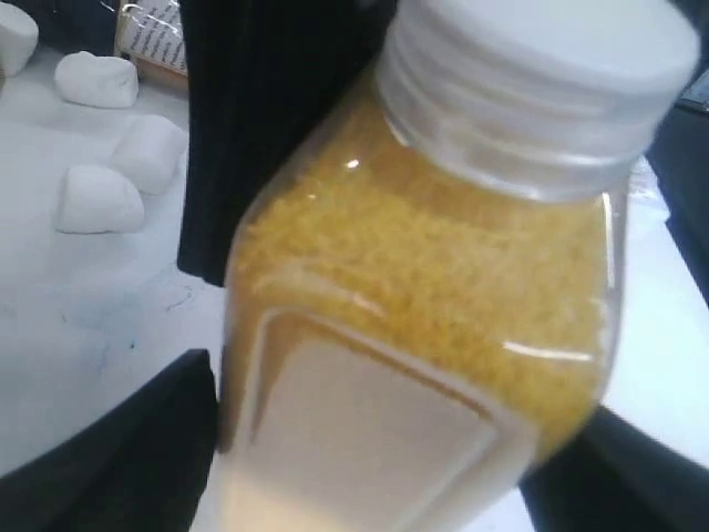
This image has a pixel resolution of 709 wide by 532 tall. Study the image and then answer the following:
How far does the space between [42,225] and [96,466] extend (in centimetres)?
15.7

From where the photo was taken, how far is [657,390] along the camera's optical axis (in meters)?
0.249

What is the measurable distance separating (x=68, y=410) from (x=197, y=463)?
94mm

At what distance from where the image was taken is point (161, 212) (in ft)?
0.734

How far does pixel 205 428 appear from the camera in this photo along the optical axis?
0.109 m

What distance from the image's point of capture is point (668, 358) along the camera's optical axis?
263 mm

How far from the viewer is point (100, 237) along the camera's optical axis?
20.8 cm

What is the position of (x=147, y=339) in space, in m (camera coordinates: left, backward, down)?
(0.072, -0.194, 0.035)

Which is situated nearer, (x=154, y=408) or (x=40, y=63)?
(x=154, y=408)

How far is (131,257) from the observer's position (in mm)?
208

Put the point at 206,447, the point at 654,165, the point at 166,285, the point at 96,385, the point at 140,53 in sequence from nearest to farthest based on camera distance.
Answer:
the point at 206,447
the point at 96,385
the point at 166,285
the point at 140,53
the point at 654,165

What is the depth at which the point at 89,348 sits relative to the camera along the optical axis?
186mm

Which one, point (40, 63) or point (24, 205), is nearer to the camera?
point (24, 205)

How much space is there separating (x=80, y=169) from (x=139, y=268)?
41 mm

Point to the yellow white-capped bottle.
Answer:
[443, 277]

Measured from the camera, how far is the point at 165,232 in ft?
0.719

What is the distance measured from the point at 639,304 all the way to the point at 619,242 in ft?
0.139

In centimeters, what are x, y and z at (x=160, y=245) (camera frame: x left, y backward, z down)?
(7.6, -21.5, 0.2)
